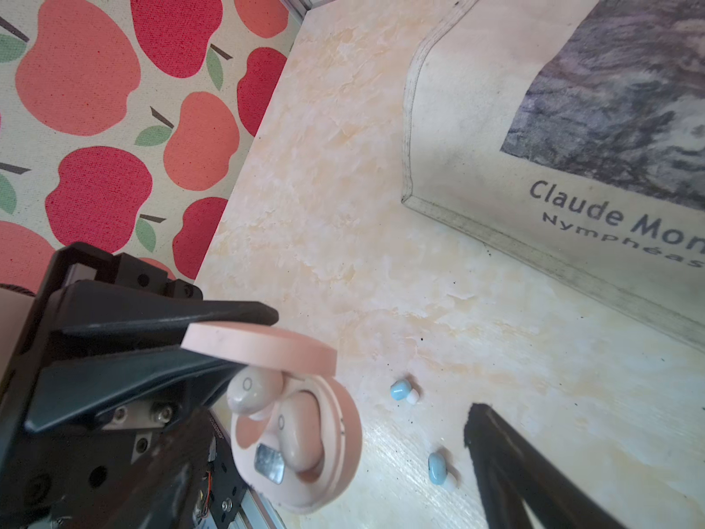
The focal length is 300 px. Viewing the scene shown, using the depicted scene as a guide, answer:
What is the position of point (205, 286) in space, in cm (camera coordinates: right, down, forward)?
(-29.1, 4.0, 57.1)

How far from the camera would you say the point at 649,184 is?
17.6 cm

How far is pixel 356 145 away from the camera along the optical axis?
0.424 metres

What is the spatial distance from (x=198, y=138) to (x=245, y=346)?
0.634m

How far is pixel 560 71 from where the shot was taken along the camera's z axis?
0.654 ft

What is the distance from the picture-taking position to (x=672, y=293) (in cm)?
20.7

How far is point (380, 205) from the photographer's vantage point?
372mm

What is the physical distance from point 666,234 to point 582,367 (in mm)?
103

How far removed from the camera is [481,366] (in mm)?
267

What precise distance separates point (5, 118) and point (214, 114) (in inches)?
12.18

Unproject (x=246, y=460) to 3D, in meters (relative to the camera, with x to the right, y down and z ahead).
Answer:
(-0.040, 0.068, 0.111)

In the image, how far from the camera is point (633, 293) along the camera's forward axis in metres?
0.222

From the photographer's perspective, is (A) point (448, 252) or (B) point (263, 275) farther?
(B) point (263, 275)

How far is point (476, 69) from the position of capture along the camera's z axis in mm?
223

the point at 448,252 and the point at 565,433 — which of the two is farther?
the point at 448,252

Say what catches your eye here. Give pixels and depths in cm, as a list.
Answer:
- pale pink charging case (335, 459): 9.2 cm

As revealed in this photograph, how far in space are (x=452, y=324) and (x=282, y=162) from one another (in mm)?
393

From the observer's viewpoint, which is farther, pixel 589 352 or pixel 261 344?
pixel 589 352
